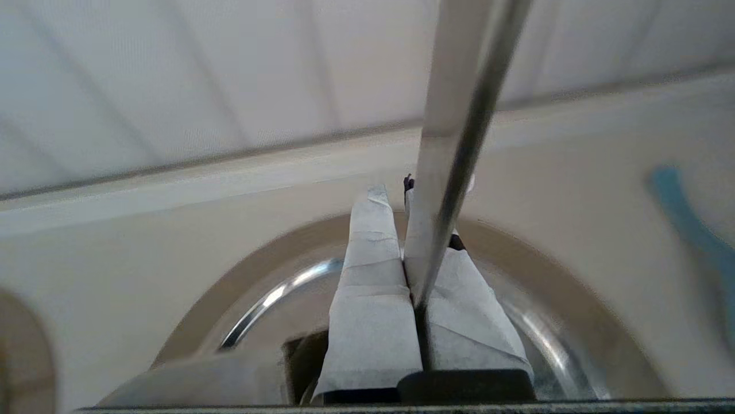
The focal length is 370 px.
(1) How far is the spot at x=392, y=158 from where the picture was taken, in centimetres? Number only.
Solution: 30.7
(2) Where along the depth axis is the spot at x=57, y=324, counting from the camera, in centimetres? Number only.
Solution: 26.7
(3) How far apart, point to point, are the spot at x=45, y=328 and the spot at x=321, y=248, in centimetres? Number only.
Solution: 20.9
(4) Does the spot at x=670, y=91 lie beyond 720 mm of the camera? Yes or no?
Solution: No
